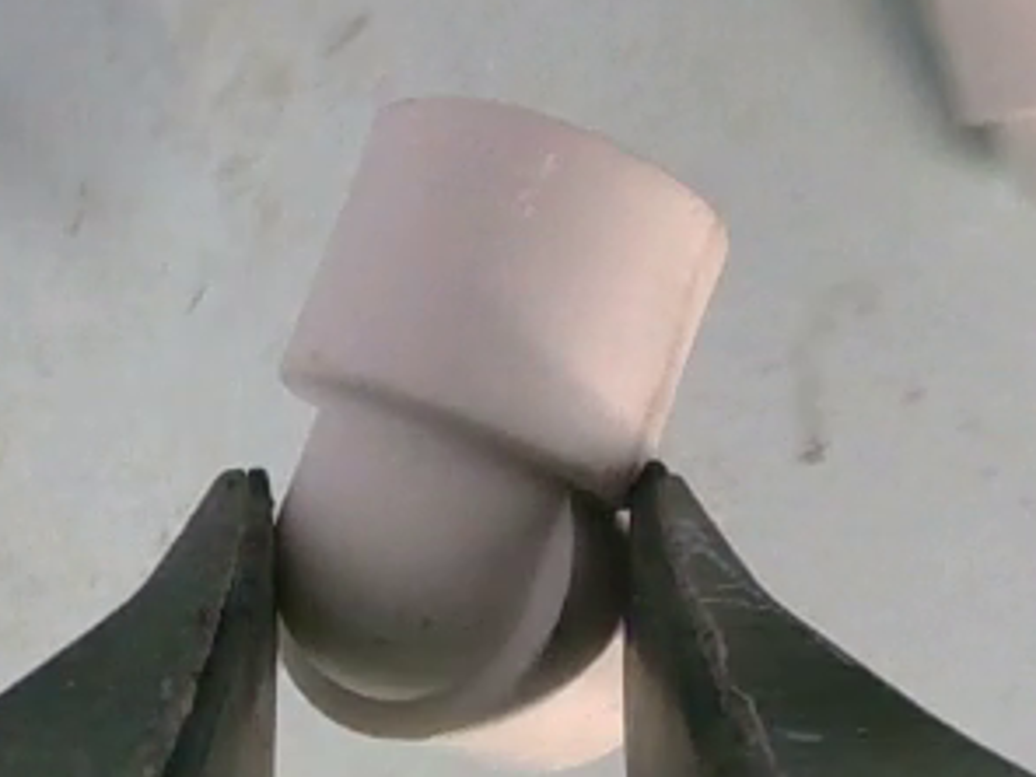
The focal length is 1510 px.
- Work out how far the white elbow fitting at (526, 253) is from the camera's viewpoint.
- 133mm
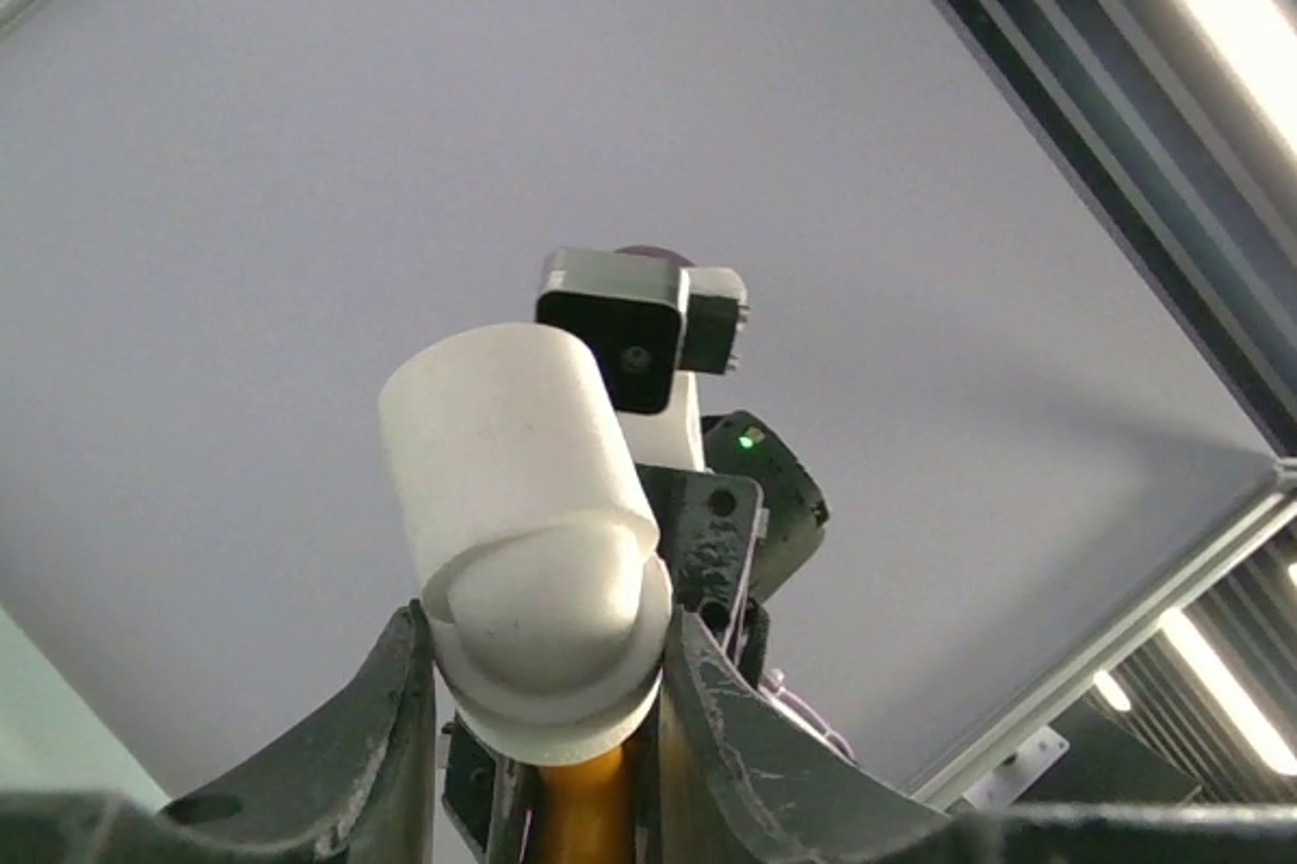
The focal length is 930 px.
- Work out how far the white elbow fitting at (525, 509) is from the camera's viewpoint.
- 116mm
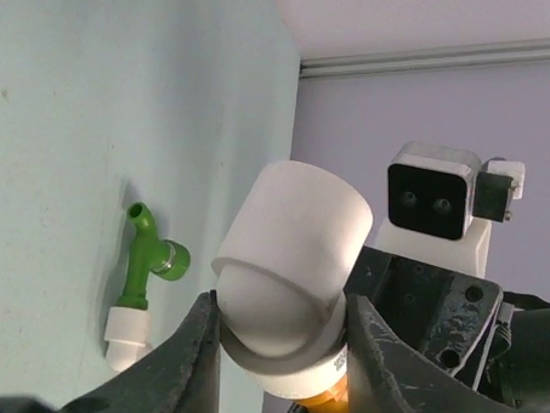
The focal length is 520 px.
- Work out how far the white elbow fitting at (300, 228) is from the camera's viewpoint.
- 136mm
